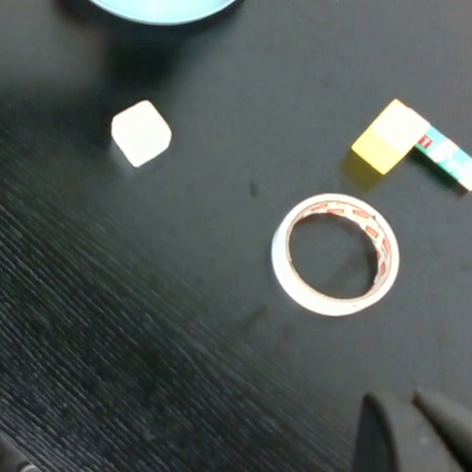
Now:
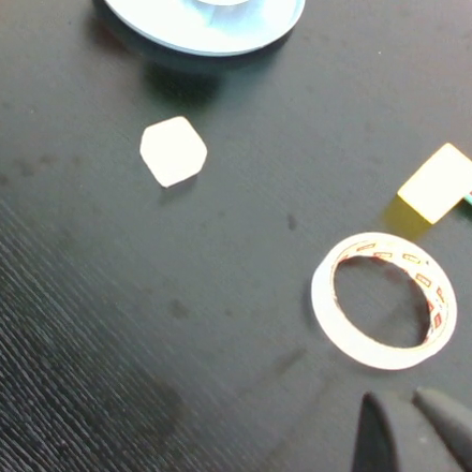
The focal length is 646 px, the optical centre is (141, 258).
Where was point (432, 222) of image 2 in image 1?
[384, 173]
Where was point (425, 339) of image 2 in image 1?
[372, 285]
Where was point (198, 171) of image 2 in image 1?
[166, 148]
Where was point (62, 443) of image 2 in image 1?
[64, 406]
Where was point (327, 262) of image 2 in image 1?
[284, 226]
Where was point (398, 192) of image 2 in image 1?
[352, 147]
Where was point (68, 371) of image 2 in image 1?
[64, 346]
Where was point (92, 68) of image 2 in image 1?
[61, 53]
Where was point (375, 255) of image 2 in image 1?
[329, 212]
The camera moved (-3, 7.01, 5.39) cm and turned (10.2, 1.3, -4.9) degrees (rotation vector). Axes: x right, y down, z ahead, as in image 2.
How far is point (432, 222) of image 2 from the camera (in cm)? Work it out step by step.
Same point in image 1: (384, 173)
Lens distortion: small
Corrected for the turn = (384, 173) rotated by (-10.2, -1.3, 4.9) degrees = (368, 309)
Shift in y = 309 − 222 = 87 px
Pixels from centre = 309 − 258 = 51 px
Depth = (focal length × move down − pixels from centre × move ahead) / shift = (646 × 7.01 − 51 × 5.39) / 87 = (4528.46 − 274.89) / 87 = 4253.57 / 87 = 48.9 cm
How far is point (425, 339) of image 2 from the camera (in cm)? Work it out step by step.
Same point in image 1: (372, 285)
Lens distortion: small
Corrected for the turn = (372, 285) rotated by (-10.2, -1.3, 4.9) degrees = (353, 421)
Shift in y = 421 − 339 = 82 px
Pixels from centre = 421 − 258 = 163 px
Depth = (focal length × move down − pixels from centre × move ahead) / shift = (646 × 7.01 − 163 × 5.39) / 82 = (4528.46 − 878.57) / 82 = 3649.89 / 82 = 44.5 cm
